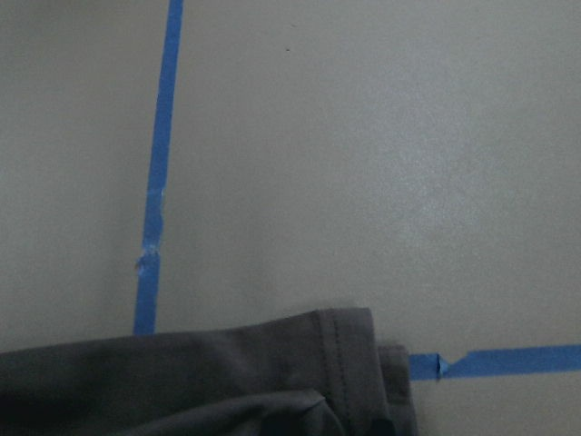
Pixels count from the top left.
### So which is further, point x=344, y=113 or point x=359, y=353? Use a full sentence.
Of point x=344, y=113 and point x=359, y=353, the one farther from the camera is point x=344, y=113.

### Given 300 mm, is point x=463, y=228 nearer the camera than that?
yep

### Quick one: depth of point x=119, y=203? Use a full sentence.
Looking through the camera, point x=119, y=203 is about 220 mm away.

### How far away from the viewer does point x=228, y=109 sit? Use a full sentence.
The z-distance from the camera to point x=228, y=109 is 241 mm.

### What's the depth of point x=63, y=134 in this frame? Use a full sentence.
Point x=63, y=134 appears at a camera distance of 244 mm.

